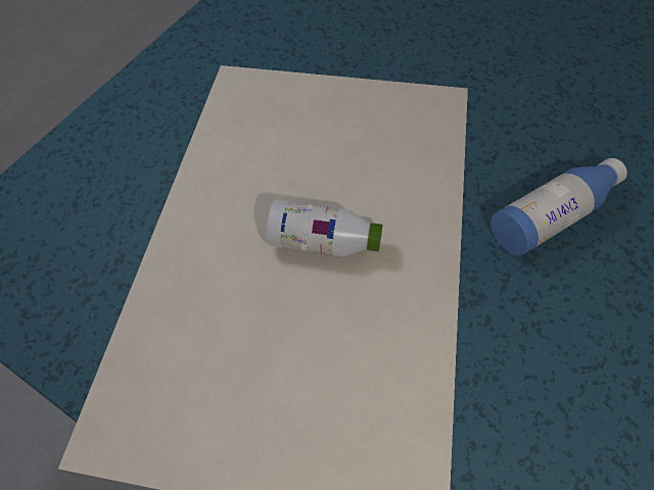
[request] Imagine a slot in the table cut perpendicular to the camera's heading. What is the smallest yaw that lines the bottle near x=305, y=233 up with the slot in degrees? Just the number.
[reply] 11
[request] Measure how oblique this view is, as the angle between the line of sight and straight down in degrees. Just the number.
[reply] 29
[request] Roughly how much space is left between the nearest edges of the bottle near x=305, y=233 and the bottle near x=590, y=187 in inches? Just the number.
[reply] 5
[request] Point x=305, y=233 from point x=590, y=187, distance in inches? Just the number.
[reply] 12
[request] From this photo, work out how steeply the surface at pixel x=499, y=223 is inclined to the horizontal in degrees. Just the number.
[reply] 90
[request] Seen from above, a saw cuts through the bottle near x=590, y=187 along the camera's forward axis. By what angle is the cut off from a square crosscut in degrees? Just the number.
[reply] 31
